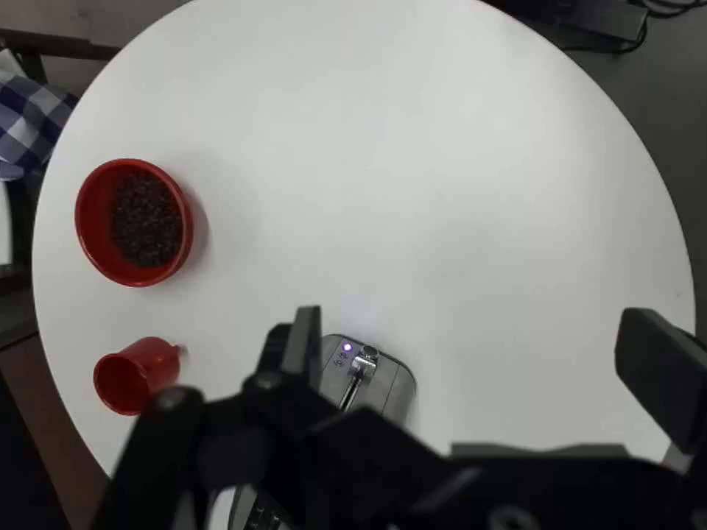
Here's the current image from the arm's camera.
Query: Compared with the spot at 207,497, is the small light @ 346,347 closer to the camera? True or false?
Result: False.
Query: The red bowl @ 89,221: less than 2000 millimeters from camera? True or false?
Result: True.
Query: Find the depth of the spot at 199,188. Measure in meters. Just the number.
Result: 0.739
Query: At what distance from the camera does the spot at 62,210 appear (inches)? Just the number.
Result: 32.1
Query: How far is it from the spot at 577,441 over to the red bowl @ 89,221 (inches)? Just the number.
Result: 27.8
